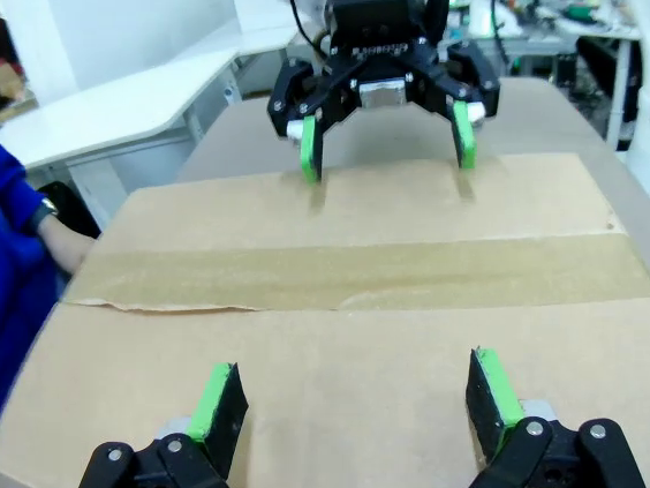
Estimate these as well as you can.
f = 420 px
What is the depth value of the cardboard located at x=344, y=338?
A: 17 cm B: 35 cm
A
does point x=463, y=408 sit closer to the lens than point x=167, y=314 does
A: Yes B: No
A
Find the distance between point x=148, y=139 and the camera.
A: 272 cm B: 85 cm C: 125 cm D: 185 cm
B
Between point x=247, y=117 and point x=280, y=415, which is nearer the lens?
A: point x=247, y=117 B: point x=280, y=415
B
